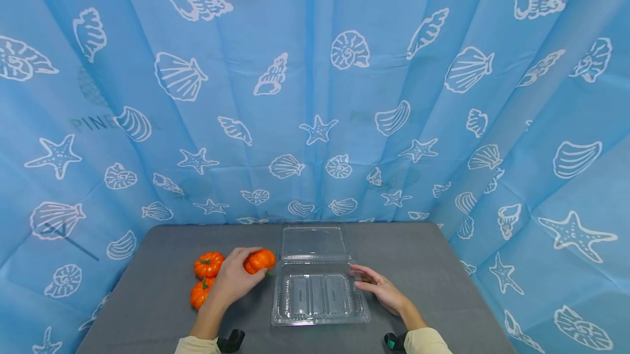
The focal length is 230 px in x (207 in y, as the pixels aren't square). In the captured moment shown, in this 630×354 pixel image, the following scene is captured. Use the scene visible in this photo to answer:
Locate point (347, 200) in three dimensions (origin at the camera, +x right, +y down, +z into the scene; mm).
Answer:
(116, 88, 748)

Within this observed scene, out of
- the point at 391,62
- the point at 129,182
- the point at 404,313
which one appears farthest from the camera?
the point at 129,182

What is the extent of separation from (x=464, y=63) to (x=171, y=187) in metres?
0.82

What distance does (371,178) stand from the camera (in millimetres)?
688

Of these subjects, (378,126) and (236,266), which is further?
(378,126)

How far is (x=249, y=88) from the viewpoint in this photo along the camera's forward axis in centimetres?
48.9

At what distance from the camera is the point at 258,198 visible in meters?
0.74

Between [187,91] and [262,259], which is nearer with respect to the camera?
[187,91]

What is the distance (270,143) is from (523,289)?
2.286 ft

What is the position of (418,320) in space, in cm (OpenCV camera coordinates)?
(22.4, 33.7, 48.8)

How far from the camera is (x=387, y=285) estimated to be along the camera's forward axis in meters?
0.57

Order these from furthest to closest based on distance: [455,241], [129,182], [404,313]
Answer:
1. [455,241]
2. [129,182]
3. [404,313]

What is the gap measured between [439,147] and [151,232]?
973 millimetres

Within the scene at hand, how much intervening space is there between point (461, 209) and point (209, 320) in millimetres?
828

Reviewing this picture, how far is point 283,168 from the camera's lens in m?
0.66

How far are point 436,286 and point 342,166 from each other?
0.46 m

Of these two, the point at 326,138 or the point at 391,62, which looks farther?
the point at 326,138

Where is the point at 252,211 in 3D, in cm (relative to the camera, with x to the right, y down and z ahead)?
(-19.5, 13.4, 78.5)

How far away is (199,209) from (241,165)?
261mm

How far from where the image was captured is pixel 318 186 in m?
0.71

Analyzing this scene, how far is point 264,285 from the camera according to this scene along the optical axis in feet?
2.22

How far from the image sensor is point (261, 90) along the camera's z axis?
0.49m

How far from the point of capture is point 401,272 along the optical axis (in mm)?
688
